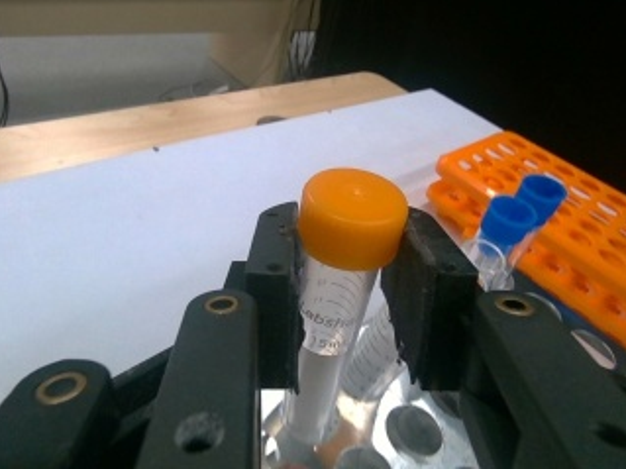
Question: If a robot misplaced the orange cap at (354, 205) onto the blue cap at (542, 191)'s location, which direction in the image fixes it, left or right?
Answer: left

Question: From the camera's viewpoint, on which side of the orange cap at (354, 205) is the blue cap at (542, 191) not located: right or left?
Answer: left

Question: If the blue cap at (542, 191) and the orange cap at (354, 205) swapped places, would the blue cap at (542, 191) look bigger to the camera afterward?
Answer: yes

